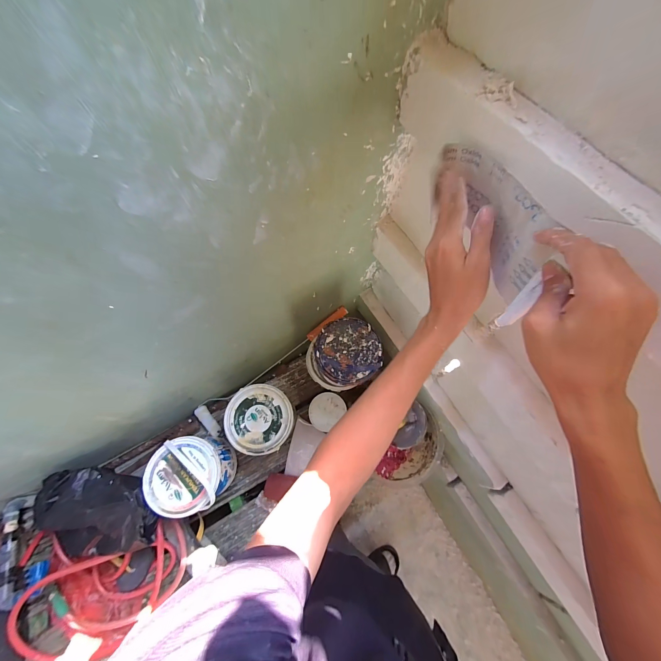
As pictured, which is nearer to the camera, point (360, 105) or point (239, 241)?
point (360, 105)

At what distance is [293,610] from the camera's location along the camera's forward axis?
20.5 centimetres

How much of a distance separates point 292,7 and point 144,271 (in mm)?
342

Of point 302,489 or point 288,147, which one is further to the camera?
point 288,147

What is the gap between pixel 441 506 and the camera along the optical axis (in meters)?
1.274

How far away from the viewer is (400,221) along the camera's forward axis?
1.886ft

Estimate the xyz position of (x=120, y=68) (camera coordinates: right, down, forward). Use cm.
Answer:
(-16.8, -20.9, 22.9)

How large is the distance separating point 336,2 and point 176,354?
598 mm

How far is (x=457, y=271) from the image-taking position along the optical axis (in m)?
0.314

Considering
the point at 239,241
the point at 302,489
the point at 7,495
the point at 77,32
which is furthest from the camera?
the point at 7,495

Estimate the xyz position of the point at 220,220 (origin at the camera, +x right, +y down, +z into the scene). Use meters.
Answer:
(-0.154, -0.154, 0.402)

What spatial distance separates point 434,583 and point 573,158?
5.104 feet

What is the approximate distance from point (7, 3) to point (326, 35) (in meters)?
0.238

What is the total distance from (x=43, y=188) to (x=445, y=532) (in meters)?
1.638

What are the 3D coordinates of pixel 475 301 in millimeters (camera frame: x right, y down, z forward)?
(158, -31, 314)

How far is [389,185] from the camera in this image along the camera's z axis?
510mm

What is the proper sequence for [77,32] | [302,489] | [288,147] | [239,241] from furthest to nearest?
[239,241], [288,147], [302,489], [77,32]

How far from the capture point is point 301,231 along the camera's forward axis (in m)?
0.499

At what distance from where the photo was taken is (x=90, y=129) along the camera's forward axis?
249 millimetres

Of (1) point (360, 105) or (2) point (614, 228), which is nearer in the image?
(2) point (614, 228)

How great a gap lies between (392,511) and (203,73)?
1.545 meters

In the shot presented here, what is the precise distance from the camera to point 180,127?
0.283m

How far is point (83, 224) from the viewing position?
0.311 metres
